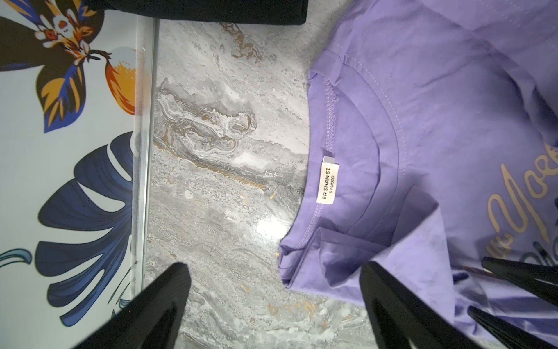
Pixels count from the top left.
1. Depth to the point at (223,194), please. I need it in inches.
Somewhere near 8.4 inches.
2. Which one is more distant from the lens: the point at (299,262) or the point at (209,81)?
The point at (299,262) is further.
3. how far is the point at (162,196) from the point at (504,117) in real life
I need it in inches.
The distance is about 13.2 inches.
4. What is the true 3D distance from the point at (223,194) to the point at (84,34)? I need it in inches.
Around 7.4 inches.
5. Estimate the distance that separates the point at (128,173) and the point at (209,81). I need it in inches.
Estimated: 7.0 inches.
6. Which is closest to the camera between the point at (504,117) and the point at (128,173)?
I'd say the point at (504,117).
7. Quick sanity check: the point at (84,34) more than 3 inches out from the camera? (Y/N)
Y
